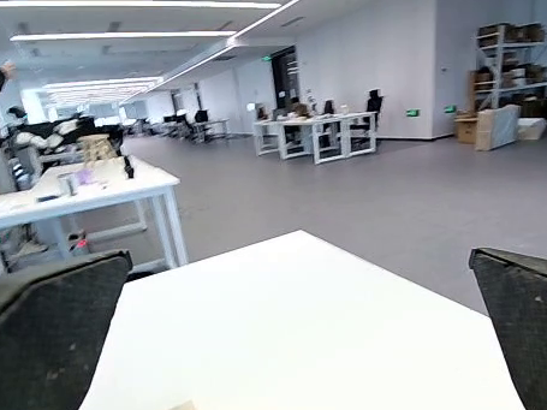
Pixel (523,293) has a depth from the camera of 7.2 centimeters.
Of pixel (537,315) and pixel (343,348), the one sitting further away is pixel (343,348).
Looking through the camera, pixel (298,326) is about 52.9 centimeters away.
Going straight from pixel (298,326) to pixel (302,406) covers 15.6 centimeters.
